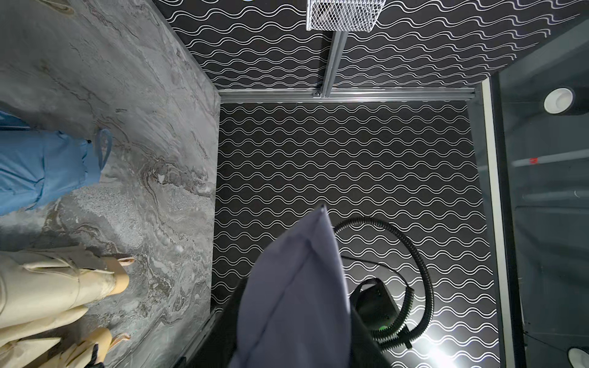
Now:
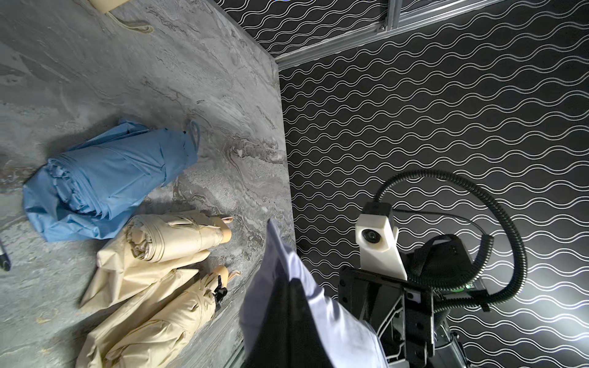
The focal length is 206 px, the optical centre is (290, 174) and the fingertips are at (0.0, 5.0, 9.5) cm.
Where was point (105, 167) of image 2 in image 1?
out of view
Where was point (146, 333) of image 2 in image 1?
out of view
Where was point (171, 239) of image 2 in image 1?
[21, 292]
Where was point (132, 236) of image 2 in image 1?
out of view
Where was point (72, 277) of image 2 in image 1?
out of view
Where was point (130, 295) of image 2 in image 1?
out of view
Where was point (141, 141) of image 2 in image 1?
[10, 141]
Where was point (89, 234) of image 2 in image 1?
out of view
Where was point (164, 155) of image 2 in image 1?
[46, 166]
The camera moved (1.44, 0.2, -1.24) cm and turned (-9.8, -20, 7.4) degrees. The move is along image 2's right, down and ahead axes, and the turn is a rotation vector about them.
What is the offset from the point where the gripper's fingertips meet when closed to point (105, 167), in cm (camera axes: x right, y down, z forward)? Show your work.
Same point in image 1: out of view, so can't triangulate
Estimated depth ≈ 21.5 cm
Right of the camera ≈ -19.2 cm
Down from the camera ≈ -0.6 cm
From the fingertips = (right, down, depth) - fingertips = (-19.2, -0.6, 21.5) - (0.0, 5.0, 9.5) = (-19.2, -5.6, 12.0) cm
Between the fingers? no
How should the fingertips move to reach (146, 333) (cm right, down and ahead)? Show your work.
Same point in image 1: out of view, so can't triangulate
Estimated depth ≈ 24.4 cm
Right of the camera ≈ -17.0 cm
Down from the camera ≈ 17.7 cm
From the fingertips = (right, down, depth) - fingertips = (-17.0, 17.7, 24.4) - (0.0, 5.0, 9.5) = (-17.0, 12.7, 14.9) cm
Between the fingers? no
